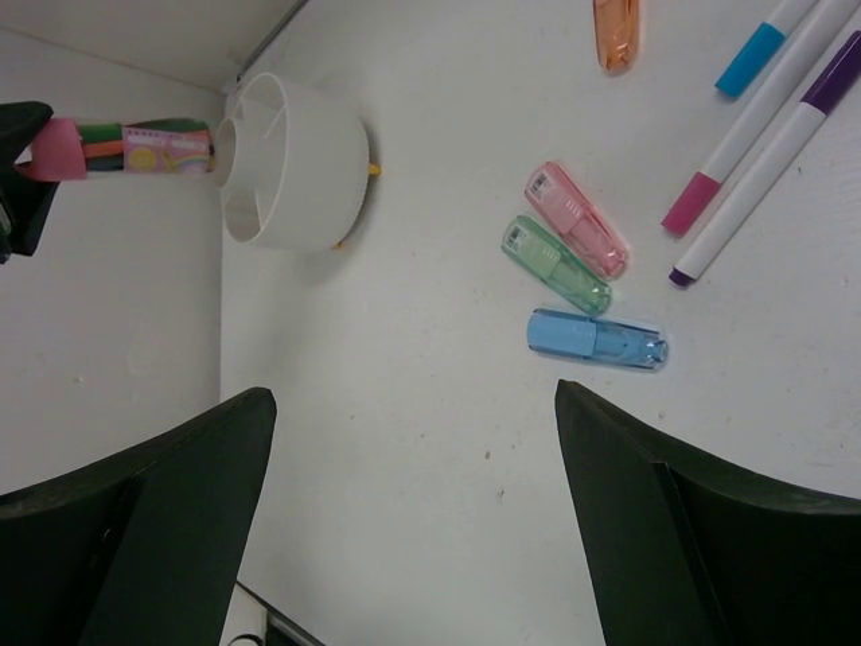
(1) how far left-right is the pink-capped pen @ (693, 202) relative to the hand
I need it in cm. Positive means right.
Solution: 13.4
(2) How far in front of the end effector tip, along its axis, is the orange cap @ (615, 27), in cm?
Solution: 23.5
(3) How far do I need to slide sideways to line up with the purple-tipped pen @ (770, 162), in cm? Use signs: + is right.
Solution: 15.6
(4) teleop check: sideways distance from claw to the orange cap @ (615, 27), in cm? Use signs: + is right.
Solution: 10.8
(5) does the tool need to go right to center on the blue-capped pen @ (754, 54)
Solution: Yes.
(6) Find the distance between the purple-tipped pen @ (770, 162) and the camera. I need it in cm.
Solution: 23.5
